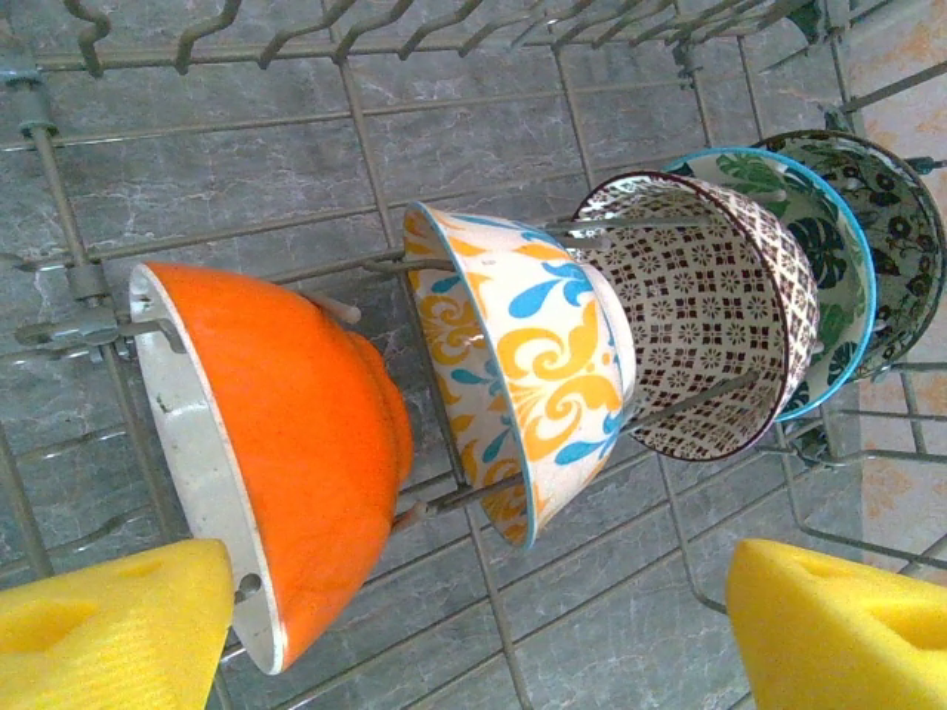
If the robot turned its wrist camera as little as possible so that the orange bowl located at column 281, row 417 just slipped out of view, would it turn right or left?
Right.

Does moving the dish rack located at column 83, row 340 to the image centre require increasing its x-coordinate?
Yes.

